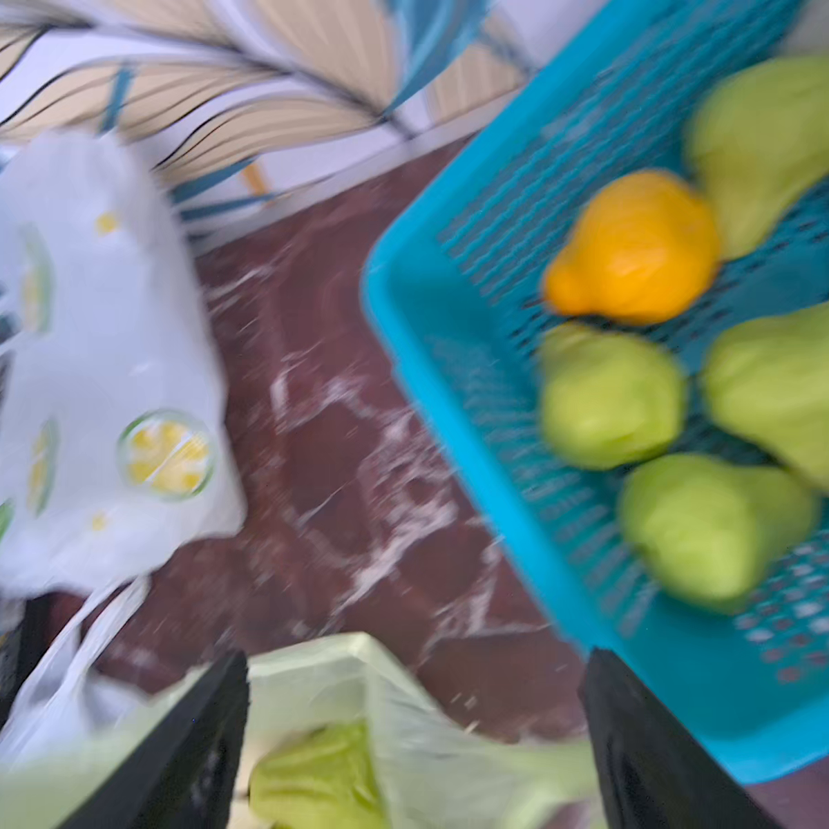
Operator: what correction lines the end effector up with the green pear located at x=799, y=372? horizontal and vertical
A: right 16.4 centimeters, then up 1.2 centimeters
B: left 16.4 centimeters, then up 1.2 centimeters
Robot: A
Operator: Teleop check — nudging the hand 7 centimeters forward, would it still be short of the green pear located at x=799, y=372?
A: Yes
B: No
Robot: A
